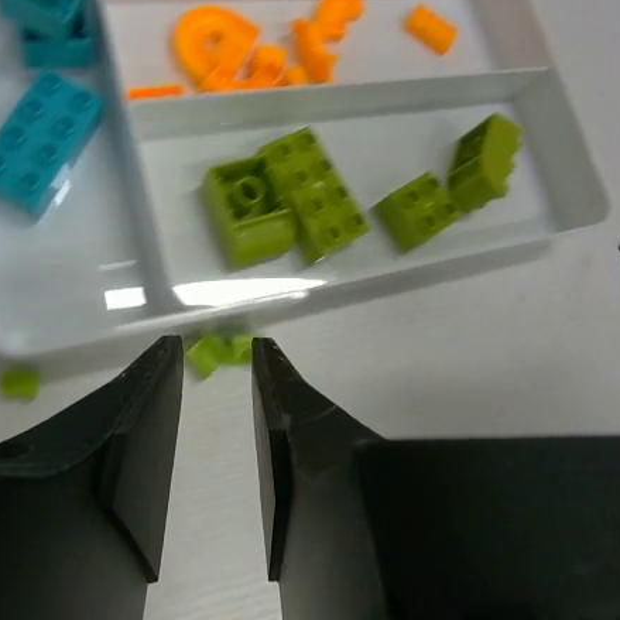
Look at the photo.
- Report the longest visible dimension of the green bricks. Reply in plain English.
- Around 62 millimetres long.
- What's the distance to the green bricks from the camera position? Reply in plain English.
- It's 273 millimetres away.
